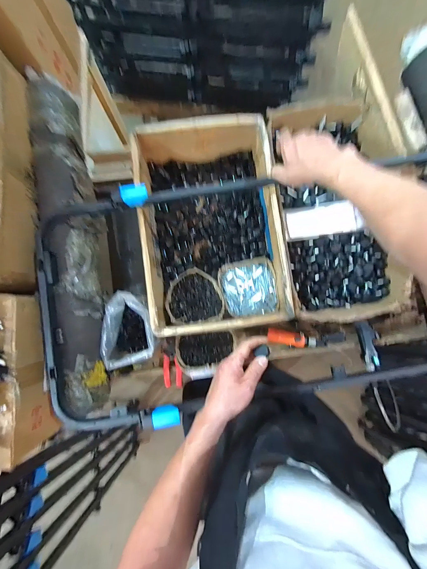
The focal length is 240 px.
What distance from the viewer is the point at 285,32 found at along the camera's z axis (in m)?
0.996

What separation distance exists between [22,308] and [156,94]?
4.716 feet

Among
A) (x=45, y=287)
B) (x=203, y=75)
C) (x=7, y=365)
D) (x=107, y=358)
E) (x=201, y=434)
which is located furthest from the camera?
(x=203, y=75)

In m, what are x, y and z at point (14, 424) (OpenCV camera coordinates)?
(-0.395, 0.278, 0.484)

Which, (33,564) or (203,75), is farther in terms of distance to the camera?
(203,75)

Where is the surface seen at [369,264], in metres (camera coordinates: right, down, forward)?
(0.459, -0.060, 0.720)

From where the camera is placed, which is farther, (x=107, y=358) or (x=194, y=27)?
(x=194, y=27)

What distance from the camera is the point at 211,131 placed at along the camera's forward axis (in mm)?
666

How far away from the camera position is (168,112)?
4.785 ft

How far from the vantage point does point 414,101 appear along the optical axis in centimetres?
68.9

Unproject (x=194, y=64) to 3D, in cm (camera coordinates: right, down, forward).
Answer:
(-8.9, -101.9, 113.0)

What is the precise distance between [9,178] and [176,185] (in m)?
0.401

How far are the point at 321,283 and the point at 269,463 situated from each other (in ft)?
1.721

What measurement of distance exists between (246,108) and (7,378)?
5.387 ft

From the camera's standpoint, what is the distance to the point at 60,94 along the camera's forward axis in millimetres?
633

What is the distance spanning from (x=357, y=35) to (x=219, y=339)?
0.907 m

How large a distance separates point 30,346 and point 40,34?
2.548 feet

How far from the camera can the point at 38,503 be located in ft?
1.899

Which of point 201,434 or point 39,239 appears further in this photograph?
point 39,239

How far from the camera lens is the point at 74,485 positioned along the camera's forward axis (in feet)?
2.454

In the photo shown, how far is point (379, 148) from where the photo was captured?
26.94 inches

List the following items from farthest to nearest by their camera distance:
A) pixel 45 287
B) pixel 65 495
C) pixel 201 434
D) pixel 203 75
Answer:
pixel 203 75, pixel 65 495, pixel 45 287, pixel 201 434

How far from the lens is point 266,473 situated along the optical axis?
1.059ft
